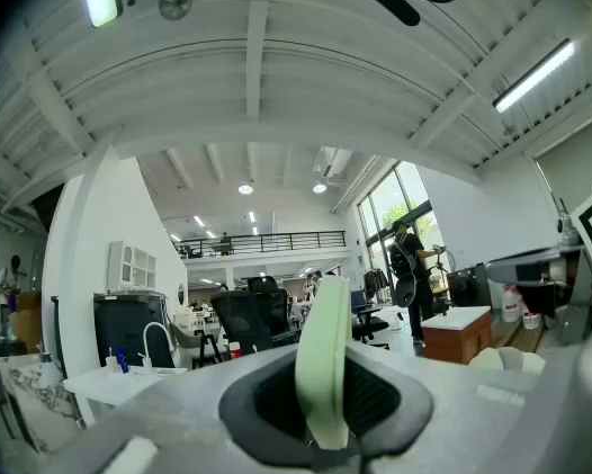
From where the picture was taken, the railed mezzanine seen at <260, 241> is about 6.85m away.
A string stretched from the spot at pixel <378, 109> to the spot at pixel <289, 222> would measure 6.00m.
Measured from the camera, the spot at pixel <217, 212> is 6.82m away.
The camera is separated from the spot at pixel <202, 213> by 6.67m.
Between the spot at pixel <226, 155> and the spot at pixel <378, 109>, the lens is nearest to the spot at pixel <378, 109>.
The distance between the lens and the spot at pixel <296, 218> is 7.34m.
